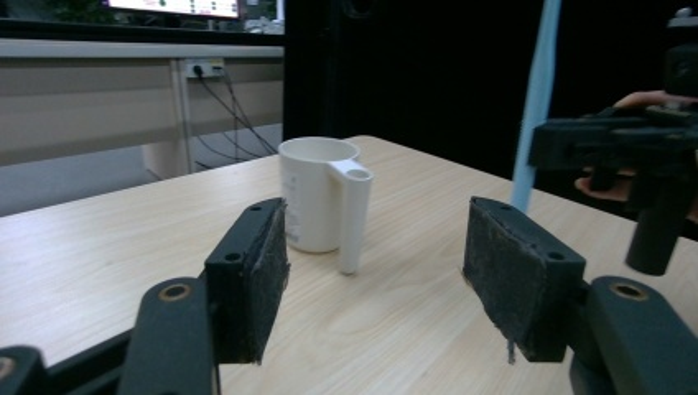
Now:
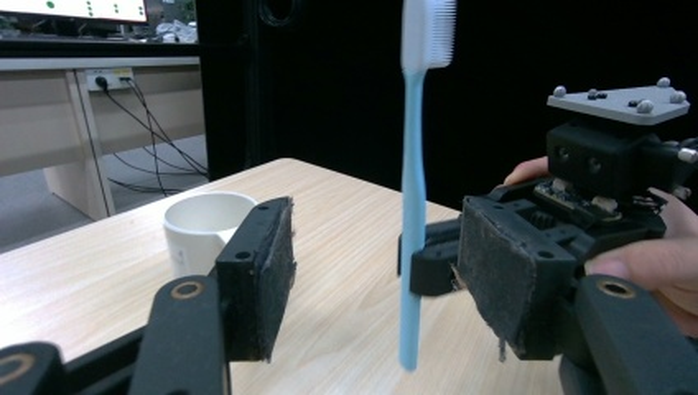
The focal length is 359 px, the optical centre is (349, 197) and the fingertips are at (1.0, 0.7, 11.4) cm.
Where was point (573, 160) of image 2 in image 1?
[692, 73]
